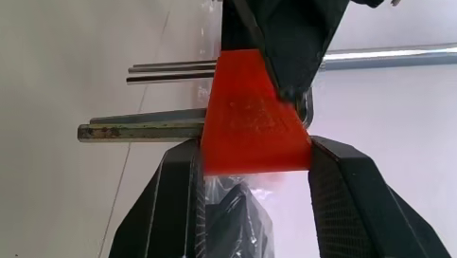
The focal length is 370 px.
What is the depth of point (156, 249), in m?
0.06
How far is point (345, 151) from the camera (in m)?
0.08
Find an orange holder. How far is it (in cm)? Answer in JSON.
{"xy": [254, 124], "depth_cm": 9.8}
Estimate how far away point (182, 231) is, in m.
0.06
